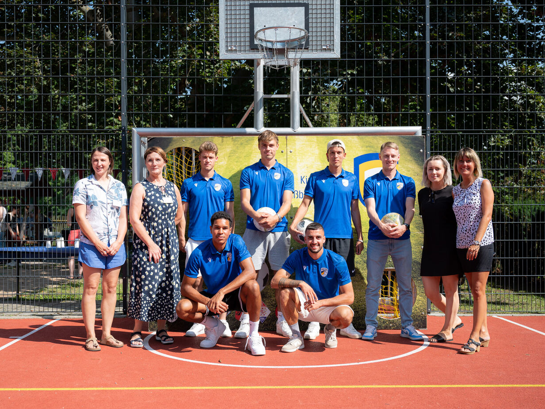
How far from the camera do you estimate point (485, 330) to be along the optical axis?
17.3ft

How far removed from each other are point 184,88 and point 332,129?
358 centimetres

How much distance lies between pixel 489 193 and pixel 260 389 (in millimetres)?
2936

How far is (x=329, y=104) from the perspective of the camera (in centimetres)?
902

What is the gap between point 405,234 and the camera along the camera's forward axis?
18.4 ft

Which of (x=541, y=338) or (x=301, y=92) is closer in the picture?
(x=541, y=338)

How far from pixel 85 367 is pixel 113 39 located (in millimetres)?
4307

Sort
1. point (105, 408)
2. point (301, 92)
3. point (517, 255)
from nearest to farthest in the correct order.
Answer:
1. point (105, 408)
2. point (517, 255)
3. point (301, 92)

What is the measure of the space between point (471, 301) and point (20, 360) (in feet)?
21.5

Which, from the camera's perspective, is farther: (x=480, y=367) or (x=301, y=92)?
(x=301, y=92)

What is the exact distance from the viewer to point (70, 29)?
414 inches

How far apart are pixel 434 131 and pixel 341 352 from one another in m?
3.84

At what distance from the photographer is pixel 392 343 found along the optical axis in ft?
17.9

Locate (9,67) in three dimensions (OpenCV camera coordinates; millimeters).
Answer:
(-5138, -2682, 9915)

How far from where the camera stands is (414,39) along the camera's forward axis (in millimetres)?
10014

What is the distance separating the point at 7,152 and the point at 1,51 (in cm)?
368

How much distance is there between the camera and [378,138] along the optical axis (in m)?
6.33

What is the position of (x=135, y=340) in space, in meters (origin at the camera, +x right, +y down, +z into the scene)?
(-1.43, 1.42, 5.28)

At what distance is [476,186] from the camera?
510cm

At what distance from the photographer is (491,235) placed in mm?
5143

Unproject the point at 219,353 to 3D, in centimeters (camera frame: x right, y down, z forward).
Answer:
(-52, 148, 503)

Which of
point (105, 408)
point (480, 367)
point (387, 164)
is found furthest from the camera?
point (387, 164)

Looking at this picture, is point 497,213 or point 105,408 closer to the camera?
point 105,408
